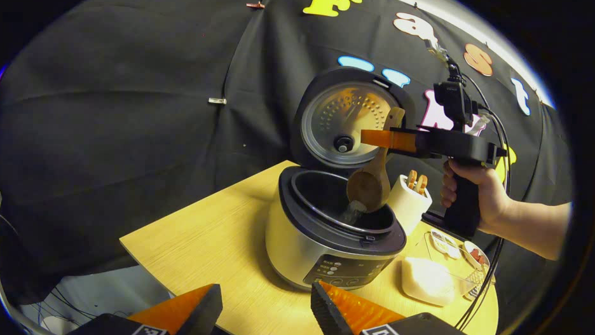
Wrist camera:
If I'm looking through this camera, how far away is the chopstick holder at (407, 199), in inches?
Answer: Around 22.2 in
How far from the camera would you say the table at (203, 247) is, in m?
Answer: Around 0.308 m
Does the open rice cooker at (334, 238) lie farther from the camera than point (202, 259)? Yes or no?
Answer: No
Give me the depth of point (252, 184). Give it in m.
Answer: Around 0.614 m
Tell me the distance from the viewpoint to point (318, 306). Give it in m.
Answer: Around 0.106 m
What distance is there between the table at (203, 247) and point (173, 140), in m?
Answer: Around 0.625 m
